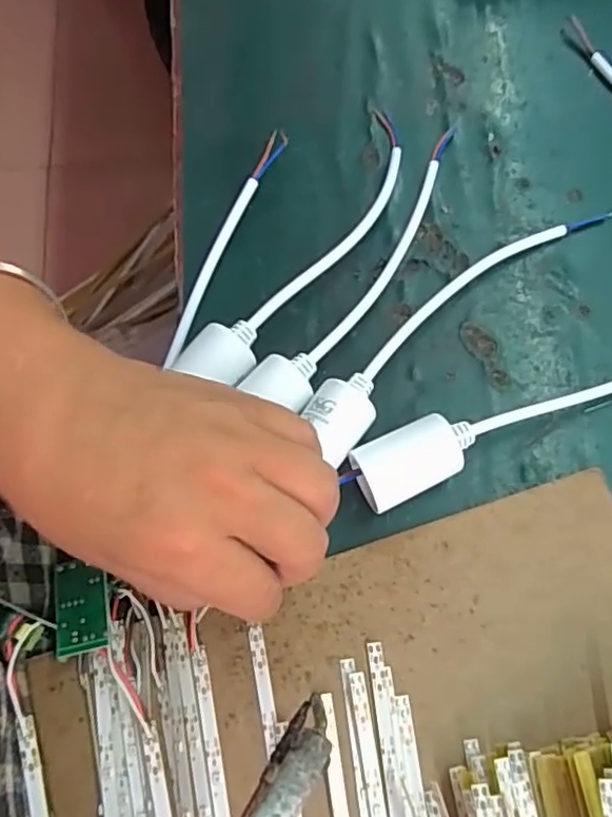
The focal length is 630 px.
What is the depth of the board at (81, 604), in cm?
25.2
